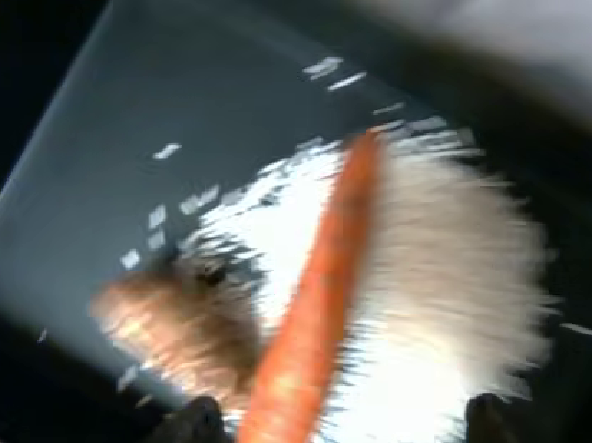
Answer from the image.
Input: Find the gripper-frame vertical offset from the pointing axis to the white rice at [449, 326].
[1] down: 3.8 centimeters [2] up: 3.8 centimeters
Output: [1] down: 3.8 centimeters
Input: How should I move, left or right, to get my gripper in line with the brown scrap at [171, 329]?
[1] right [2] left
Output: [2] left
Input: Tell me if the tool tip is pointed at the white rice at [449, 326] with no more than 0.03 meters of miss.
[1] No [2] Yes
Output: [1] No
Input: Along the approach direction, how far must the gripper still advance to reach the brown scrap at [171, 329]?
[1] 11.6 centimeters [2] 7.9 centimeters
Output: [2] 7.9 centimeters
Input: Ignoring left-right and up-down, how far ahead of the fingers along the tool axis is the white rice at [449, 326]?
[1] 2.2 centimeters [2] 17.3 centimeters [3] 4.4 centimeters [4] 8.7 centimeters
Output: [4] 8.7 centimeters
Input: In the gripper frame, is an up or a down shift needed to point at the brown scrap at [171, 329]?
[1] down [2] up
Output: [1] down
